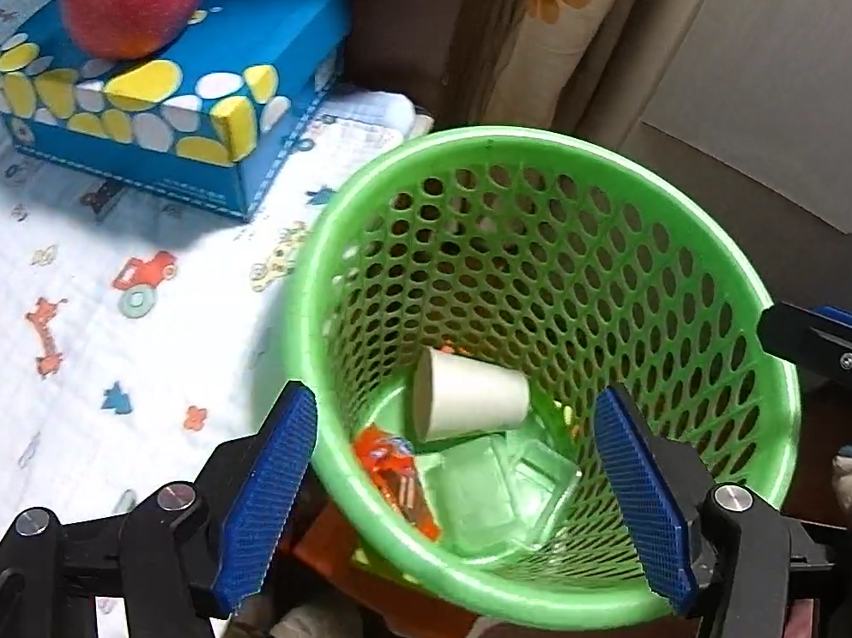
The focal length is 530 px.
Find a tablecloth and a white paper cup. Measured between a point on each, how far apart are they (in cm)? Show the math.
Tablecloth: pixel (24, 261), depth ≈ 24.2 cm
White paper cup: pixel (470, 394), depth ≈ 39.9 cm
Difference across the image ≈ 29.1 cm
Depth difference = 39.9 - 24.2 = 15.7 cm
Distance = √(difference across the image² + depth difference²) = √(29.1² + 15.7²) = 33.1 cm
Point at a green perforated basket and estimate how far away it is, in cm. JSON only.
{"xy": [496, 136], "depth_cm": 30.4}
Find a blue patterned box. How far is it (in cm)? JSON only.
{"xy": [178, 106], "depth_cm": 21.8}
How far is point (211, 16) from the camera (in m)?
0.268
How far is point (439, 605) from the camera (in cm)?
41.2
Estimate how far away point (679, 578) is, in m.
0.064
